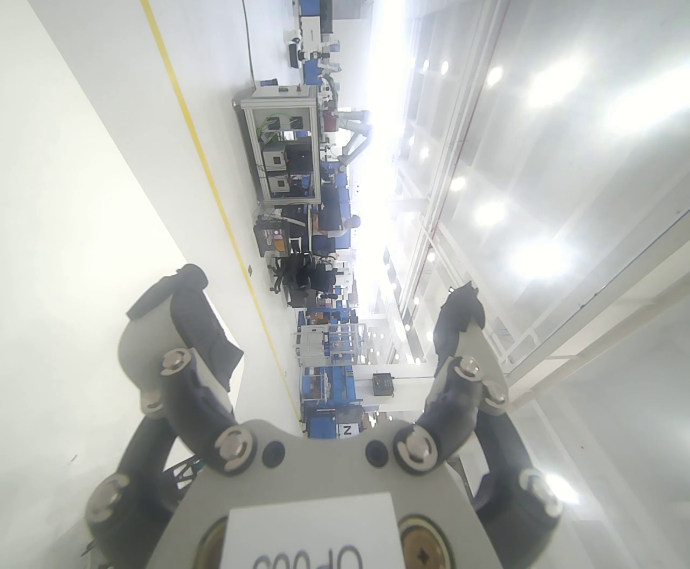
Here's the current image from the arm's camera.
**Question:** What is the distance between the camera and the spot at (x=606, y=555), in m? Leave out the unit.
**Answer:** 3.176

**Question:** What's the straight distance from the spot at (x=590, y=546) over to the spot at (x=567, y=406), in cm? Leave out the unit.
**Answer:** 179.3

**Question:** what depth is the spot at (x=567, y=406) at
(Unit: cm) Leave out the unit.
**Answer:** 379.5

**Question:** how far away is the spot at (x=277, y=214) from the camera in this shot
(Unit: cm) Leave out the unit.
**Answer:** 347.7

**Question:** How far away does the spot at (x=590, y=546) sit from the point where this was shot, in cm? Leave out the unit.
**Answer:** 335.3

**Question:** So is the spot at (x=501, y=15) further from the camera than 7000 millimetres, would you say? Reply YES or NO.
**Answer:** NO

